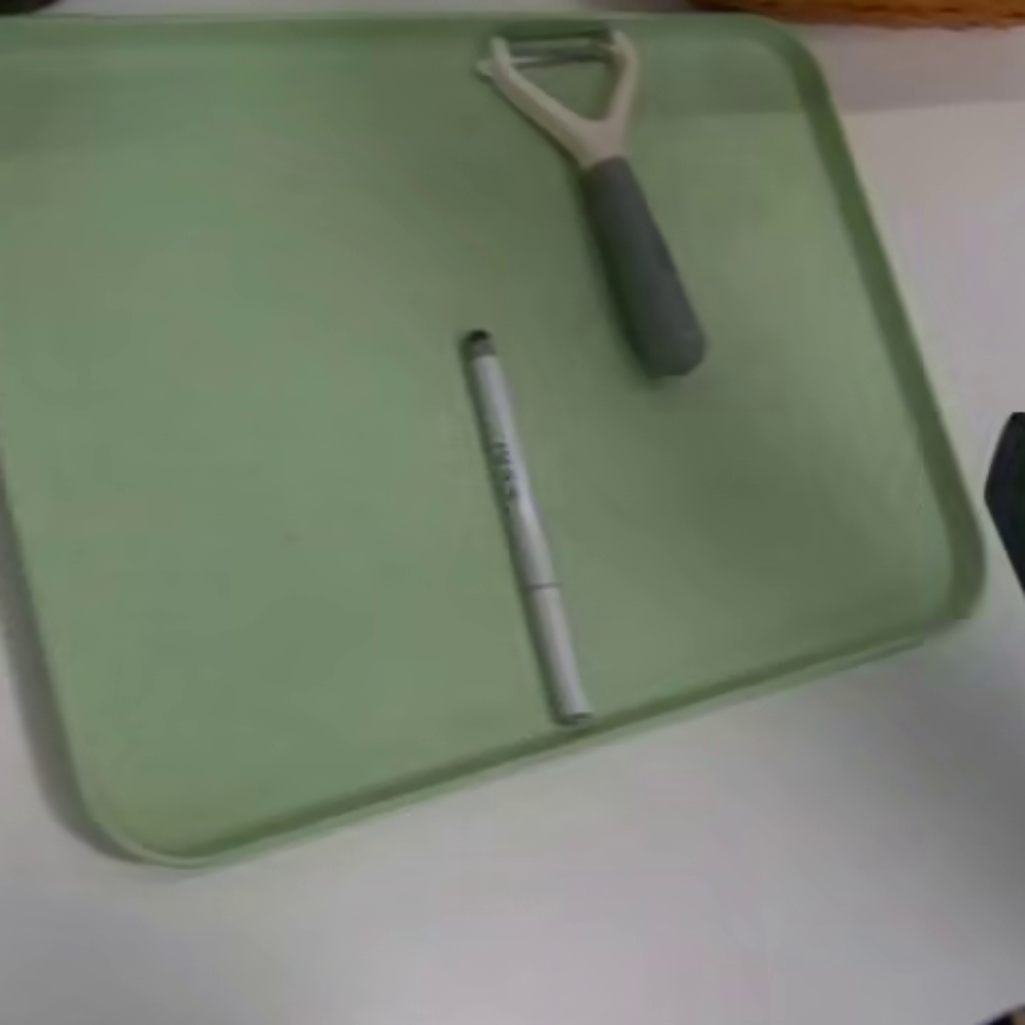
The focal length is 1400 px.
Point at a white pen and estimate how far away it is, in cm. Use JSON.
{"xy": [490, 393], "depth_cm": 47.9}
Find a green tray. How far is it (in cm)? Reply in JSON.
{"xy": [251, 193], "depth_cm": 46.4}
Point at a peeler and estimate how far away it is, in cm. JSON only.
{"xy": [654, 307], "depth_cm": 50.3}
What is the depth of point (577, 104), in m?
0.531
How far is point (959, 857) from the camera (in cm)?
52.7
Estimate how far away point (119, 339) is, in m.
0.432
